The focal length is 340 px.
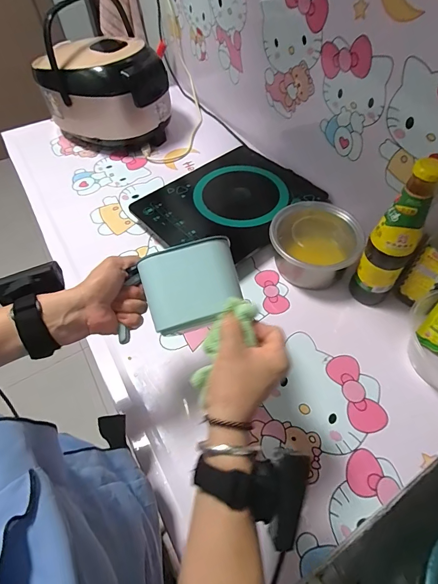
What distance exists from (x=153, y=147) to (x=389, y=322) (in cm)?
71.4

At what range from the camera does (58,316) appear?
0.361 metres

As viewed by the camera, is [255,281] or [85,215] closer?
[255,281]

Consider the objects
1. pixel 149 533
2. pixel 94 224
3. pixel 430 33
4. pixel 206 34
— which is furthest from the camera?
pixel 206 34

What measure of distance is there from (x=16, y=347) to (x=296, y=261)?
420 mm

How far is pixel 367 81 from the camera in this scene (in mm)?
541

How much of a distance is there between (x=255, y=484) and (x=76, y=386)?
354 mm

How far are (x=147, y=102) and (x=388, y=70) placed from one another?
553 millimetres

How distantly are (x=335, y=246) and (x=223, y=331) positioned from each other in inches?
13.59

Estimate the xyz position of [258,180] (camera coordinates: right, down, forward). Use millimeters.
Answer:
(89, -249, 753)

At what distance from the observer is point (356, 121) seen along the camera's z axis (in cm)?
59.0

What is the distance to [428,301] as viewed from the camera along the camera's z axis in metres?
0.559

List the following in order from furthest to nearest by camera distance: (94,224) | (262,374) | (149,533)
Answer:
(94,224), (149,533), (262,374)

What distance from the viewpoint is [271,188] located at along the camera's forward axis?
73.6 centimetres

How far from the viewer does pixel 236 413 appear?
30.6 centimetres

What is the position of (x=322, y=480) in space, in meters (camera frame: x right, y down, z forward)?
(0.136, 0.245, 0.457)

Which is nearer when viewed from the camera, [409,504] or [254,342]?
[254,342]

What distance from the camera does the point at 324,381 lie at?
0.532 m

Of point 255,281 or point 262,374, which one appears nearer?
point 262,374

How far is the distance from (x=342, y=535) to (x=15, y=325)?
44.1 centimetres

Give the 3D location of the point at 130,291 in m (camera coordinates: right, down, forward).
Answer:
(-0.101, -0.001, 0.400)

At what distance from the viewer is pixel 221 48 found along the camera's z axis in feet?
2.690

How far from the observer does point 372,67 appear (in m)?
0.523
